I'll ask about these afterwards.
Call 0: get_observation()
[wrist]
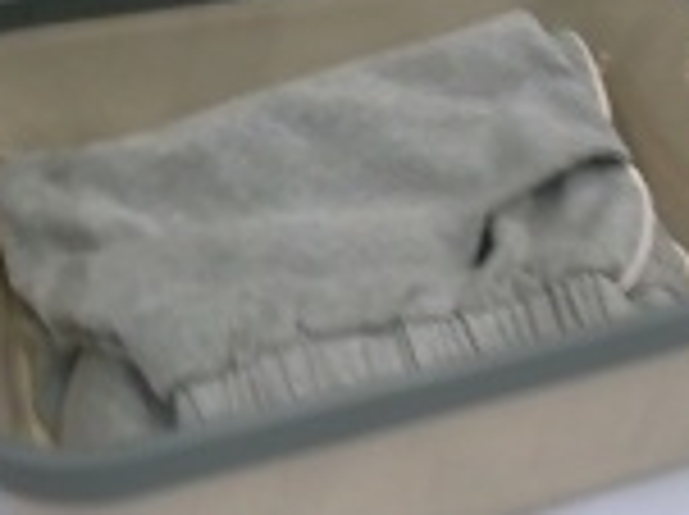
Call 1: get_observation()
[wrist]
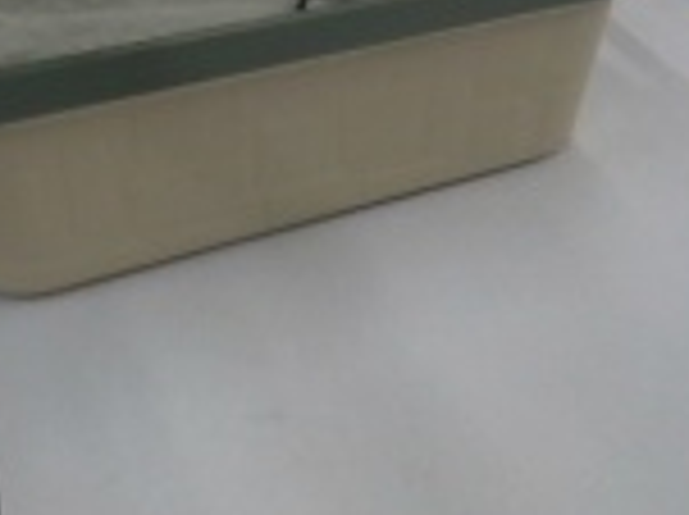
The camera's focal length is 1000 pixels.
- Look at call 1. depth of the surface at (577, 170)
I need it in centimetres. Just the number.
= 40.7
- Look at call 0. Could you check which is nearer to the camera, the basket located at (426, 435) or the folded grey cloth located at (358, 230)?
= basket
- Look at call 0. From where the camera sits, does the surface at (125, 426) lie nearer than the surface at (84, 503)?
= No.
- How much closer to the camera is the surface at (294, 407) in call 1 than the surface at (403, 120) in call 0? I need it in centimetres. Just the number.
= 5.5
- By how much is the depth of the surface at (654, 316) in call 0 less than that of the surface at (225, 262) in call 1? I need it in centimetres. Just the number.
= 12.4
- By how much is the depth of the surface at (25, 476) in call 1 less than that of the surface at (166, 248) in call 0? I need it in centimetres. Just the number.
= 4.8
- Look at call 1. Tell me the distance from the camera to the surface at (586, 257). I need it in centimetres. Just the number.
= 36.6
